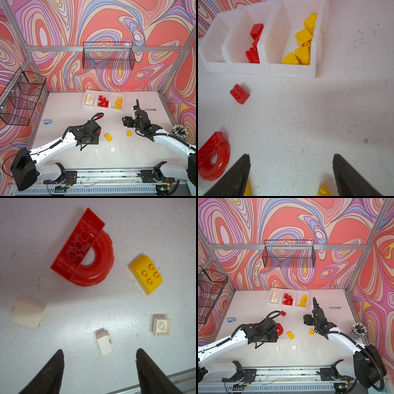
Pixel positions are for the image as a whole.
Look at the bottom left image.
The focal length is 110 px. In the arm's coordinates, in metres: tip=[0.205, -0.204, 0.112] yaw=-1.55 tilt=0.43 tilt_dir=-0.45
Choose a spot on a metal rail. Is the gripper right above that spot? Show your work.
Metal rail: pixel (195, 369)
Going straight down, the gripper lands at: (86, 319)
Error right in the image ≈ 0.248 m
Error up in the image ≈ -0.125 m
Image right, in the arm's axes = (cos(yaw), sin(yaw)) = (cos(-1.55), sin(-1.55)) = (0.021, -1.000)
Image up, in the arm's axes = (-sin(yaw), cos(yaw)) = (1.000, 0.021)
Move = error right · image right + error up · image up = 0.248 · (0.021, -1.000) + (-0.125) · (1.000, 0.021) = (-0.120, -0.251) m
Goal = tip + move = (0.205, -0.204) + (-0.120, -0.251) = (0.085, -0.455) m
Length of the move = √((-0.120)² + (-0.251)²) = 0.278 m
Lined up (within 0.02 m)? 0.278 ≥ 0.02, so no
